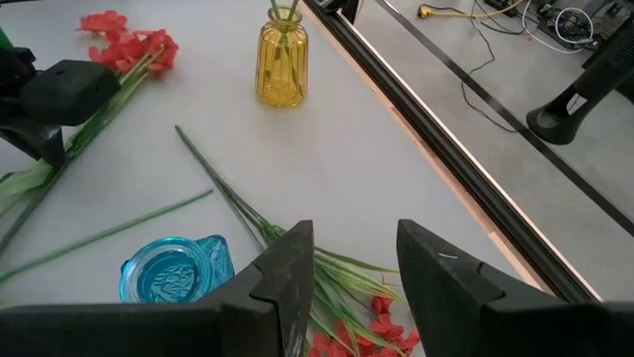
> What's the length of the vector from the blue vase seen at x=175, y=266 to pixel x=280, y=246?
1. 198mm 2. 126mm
2
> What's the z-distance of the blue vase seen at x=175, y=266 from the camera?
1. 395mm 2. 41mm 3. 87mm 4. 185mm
4
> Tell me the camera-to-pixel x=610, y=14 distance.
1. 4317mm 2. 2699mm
2
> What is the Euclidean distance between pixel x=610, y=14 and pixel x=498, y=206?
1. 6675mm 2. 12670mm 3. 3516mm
3
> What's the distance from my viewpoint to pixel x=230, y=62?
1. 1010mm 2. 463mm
2
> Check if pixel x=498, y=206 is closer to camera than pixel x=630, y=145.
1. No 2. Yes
2
